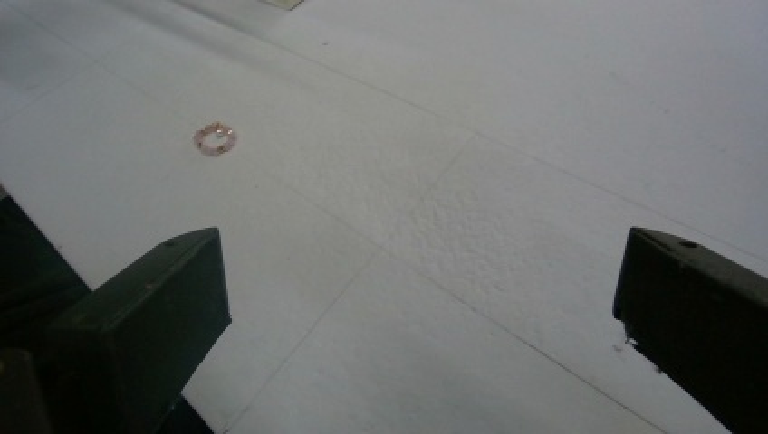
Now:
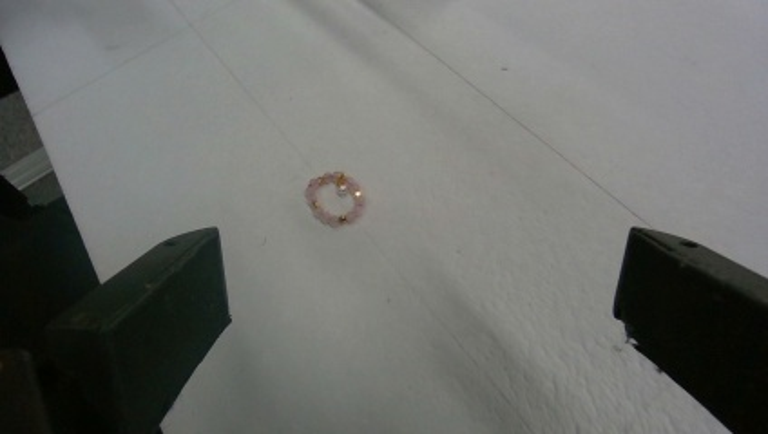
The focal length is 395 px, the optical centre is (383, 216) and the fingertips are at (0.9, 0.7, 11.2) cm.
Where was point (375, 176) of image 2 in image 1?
[241, 120]
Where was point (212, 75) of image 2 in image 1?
[117, 88]
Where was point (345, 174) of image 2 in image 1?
[220, 123]
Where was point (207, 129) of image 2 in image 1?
[116, 122]
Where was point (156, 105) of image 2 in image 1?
[74, 116]
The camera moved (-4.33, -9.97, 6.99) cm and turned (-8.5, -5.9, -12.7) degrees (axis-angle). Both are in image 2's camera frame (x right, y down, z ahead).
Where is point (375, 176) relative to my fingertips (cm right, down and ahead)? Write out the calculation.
In image 1: (241, 120)
Lens distortion: small
With the camera's turn undone = (241, 120) rotated by (8.5, 5.9, 12.7) degrees = (310, 34)
Parallax in y = 34 - 176 = -142 px
Pixels from centre = 34 - 216 = -182 px
Depth = (focal length × move down - pixels from centre × move ahead) / parallax = (395 × (-9.97) - (-182) × 6.99) / (-142) = (-3938.15 - (-1272.18)) / (-142) = -2665.97 / (-142) = 18.8 cm
Right of the camera = (x - centre x) × depth / focal length = (375 - 383) × 18.8 / 395 = -0.4 cm
Down from the camera = (y - centre y) × depth / focal length = (176 - 216) × 18.8 / 395 = -1.9 cm
From the fingertips = (right, down, depth) - fingertips = (-0.4, -1.9, 18.8) - (0.9, 0.7, 11.2) = (-1.3, -2.6, 7.6) cm
Is that point where the fingertips would close? no
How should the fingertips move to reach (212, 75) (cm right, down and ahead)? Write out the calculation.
In image 1: (117, 88)
Lens distortion: small
With the camera's turn undone = (117, 88) rotated by (8.5, 5.9, 12.7) degrees = (197, -23)
Parallax in y = -23 - 75 = -98 px
Pixels from centre = -23 - 216 = -239 px
Depth = (focal length × move down - pixels from centre × move ahead) / parallax = (395 × (-9.97) - (-239) × 6.99) / (-98) = (-3938.15 - (-1670.61)) / (-98) = -2267.54 / (-98) = 23.1 cm
Right of the camera = (x - centre x) × depth / focal length = (212 - 383) × 23.1 / 395 = -10.0 cm
Down from the camera = (y - centre y) × depth / focal length = (75 - 216) × 23.1 / 395 = -8.2 cm
From the fingertips = (right, down, depth) - fingertips = (-10.0, -8.2, 23.1) - (0.9, 0.7, 11.2) = (-10.9, -8.9, 11.9) cm
Is that point where the fingertips would close? no
